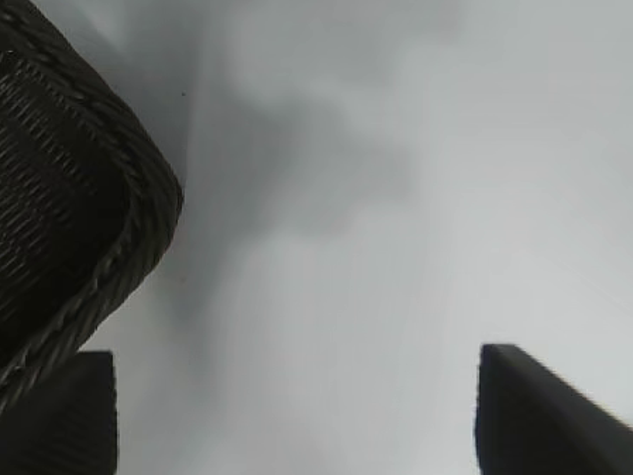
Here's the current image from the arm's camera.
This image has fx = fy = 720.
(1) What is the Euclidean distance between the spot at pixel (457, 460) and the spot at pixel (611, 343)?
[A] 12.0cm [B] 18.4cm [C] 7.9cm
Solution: [C]
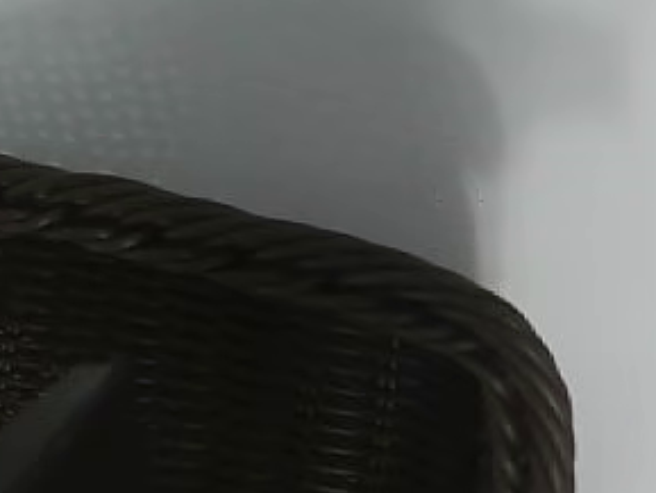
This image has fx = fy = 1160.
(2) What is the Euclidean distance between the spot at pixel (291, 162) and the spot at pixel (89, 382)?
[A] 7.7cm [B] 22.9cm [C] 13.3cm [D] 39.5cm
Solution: [B]
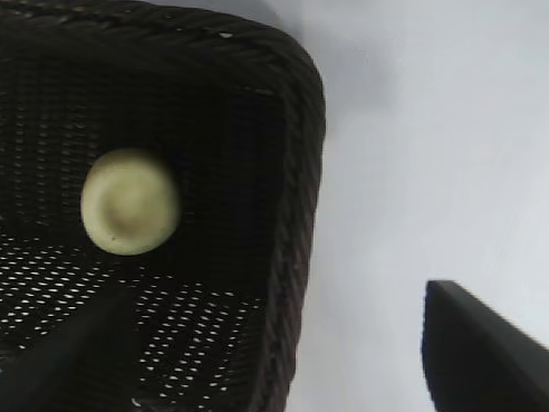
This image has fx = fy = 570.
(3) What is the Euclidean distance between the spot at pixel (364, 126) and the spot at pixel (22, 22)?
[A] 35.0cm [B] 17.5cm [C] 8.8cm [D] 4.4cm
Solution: [B]
